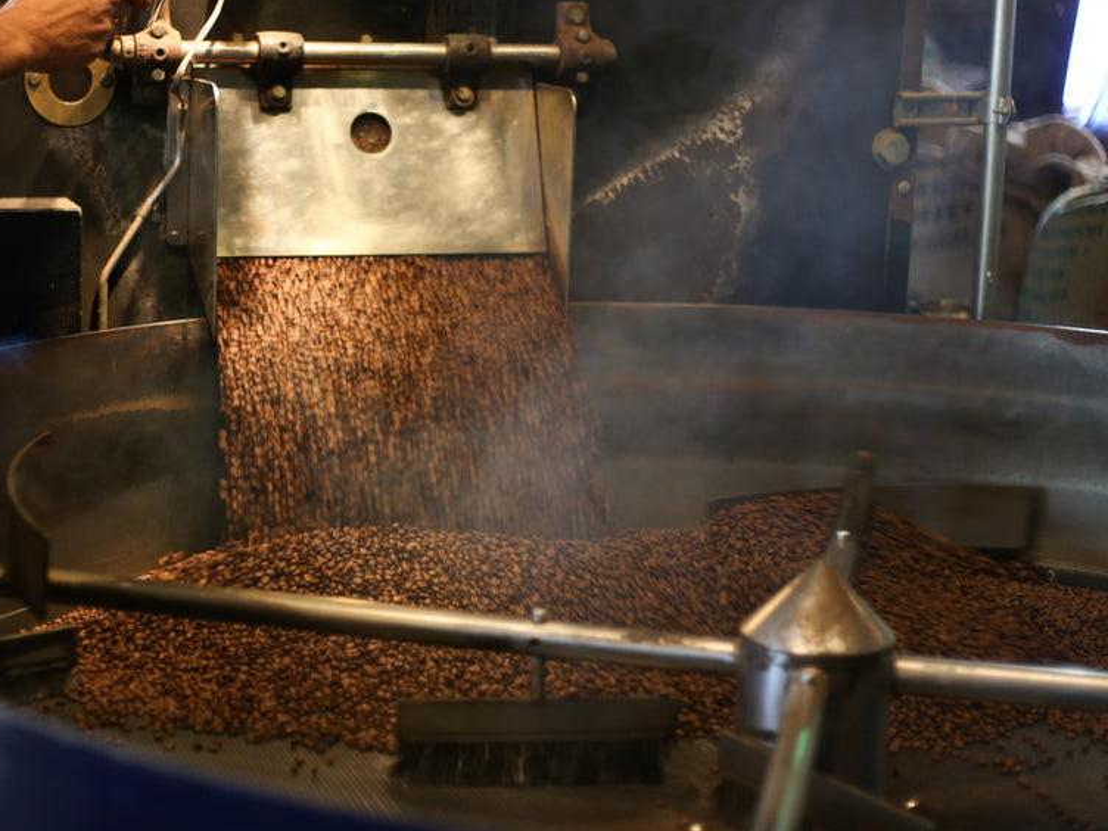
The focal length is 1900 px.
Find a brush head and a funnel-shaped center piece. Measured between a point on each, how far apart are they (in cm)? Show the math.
Brush head: at (534, 741), depth ≈ 149.6 cm
Funnel-shaped center piece: at (818, 619), depth ≈ 130.2 cm
Difference across the image ≈ 21.8 cm
Depth difference = 149.6 - 130.2 = 19.4 cm
Distance = √(difference across the image² + depth difference²) = √(21.8² + 19.4²) = 29.2 cm
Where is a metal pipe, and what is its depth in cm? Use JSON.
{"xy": [358, 621], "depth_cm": 142.6}
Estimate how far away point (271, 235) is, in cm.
213.7
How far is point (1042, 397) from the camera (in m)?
2.090
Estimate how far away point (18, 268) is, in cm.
206.9
